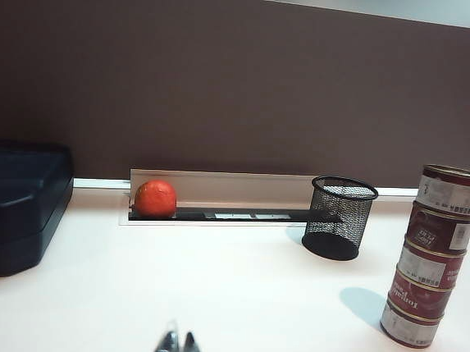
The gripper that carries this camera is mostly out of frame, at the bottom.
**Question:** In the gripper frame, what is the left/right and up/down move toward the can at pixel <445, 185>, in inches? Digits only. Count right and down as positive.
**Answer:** [8.3, 2.8]

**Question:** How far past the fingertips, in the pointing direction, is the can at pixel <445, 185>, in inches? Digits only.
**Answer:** 9.1

